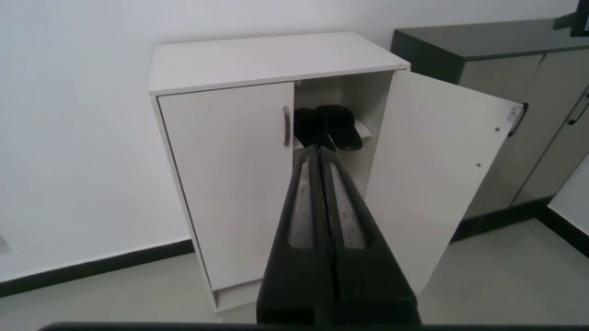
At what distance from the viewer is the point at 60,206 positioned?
32.90 inches

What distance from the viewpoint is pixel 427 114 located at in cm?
60.6

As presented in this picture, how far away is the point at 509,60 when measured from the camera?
68.8 cm

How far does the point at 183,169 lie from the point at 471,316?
1.090m

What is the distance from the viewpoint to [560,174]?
1227mm

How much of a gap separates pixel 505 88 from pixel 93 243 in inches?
49.17

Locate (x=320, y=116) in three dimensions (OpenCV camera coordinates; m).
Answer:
(0.068, -0.138, 0.791)

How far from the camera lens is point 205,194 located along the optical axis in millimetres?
614

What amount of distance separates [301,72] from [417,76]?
9.11 inches

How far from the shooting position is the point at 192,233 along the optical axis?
66.4 cm

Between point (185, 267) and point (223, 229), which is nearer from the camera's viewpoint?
point (223, 229)

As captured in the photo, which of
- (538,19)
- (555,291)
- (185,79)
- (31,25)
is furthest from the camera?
(555,291)

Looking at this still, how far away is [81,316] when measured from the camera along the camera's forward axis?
2.920 feet

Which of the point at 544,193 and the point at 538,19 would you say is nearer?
the point at 538,19

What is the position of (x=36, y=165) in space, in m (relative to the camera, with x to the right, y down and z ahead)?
(-0.645, -0.010, 0.750)

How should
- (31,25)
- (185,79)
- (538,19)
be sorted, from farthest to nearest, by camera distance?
(538,19) > (31,25) > (185,79)

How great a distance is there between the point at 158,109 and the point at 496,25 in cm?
96.2

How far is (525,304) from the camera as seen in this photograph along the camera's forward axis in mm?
1120

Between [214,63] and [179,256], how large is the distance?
0.775m

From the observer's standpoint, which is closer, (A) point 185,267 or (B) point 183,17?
(B) point 183,17

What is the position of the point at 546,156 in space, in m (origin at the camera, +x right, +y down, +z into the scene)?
(0.896, -0.044, 1.070)

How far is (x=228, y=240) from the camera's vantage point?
0.727 metres

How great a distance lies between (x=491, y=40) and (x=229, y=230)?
791 millimetres
